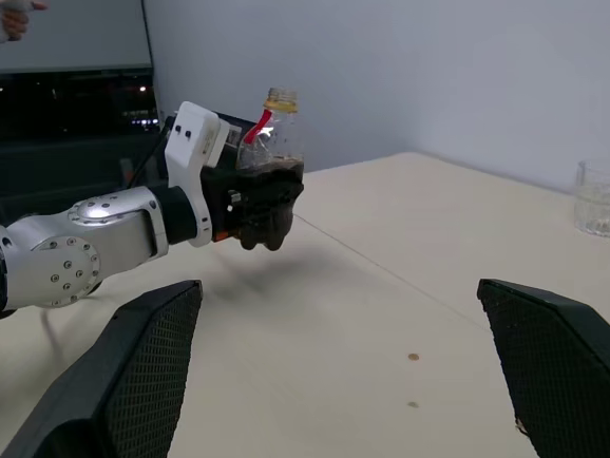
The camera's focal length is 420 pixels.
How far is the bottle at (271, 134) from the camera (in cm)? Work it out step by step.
Physical span ≈ 7.3 cm
Opposite edges: (270, 171), (273, 88)
Span in the image = √((273 − 270)² + (171 − 88)²) = 83 px
Depth = focal length × physical span / span in the image = 420 × 7.3 / 83 = 36.9 cm
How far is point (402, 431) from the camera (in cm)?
26.2
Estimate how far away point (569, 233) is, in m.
0.498
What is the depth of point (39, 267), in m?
0.268
